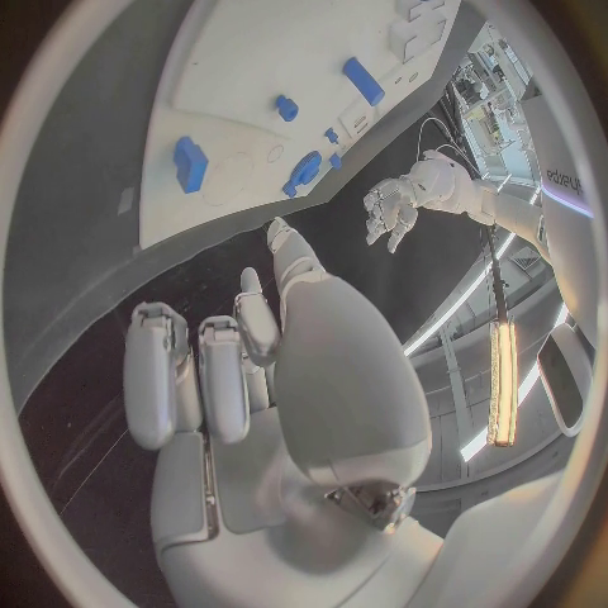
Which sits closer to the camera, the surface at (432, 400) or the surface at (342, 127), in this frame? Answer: The surface at (342, 127)
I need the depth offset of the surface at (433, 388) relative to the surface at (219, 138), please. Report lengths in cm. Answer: 204.3 centimeters
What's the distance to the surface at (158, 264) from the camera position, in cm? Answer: 16.5 centimeters
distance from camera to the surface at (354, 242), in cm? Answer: 106.6 centimeters
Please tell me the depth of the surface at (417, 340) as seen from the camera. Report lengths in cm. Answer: 207.1 centimeters
